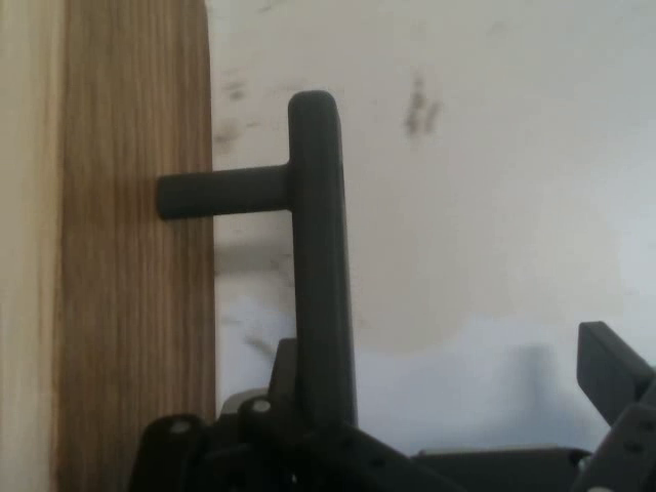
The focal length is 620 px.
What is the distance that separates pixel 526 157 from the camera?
242 mm

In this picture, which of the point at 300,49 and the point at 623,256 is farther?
the point at 300,49

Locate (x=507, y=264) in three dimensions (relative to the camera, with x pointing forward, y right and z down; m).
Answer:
(0.235, 0.068, 0.007)

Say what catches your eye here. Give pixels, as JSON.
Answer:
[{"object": "handle", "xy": [319, 255]}]

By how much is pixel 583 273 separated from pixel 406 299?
6.5cm

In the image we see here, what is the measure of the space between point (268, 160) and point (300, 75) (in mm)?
39

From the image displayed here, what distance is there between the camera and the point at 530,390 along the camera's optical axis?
225mm

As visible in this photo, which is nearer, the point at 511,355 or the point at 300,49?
the point at 511,355

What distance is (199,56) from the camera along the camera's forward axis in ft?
0.838

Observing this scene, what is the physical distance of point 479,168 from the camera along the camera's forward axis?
0.799ft

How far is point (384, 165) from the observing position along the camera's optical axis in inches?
9.82

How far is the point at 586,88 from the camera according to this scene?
244 mm

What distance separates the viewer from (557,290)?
0.230 meters

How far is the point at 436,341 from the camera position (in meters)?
0.233

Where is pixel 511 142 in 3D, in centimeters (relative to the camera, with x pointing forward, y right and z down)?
(24.4, 7.2, -4.0)

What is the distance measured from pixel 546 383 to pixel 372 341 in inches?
2.53

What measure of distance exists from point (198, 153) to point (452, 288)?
0.364 ft
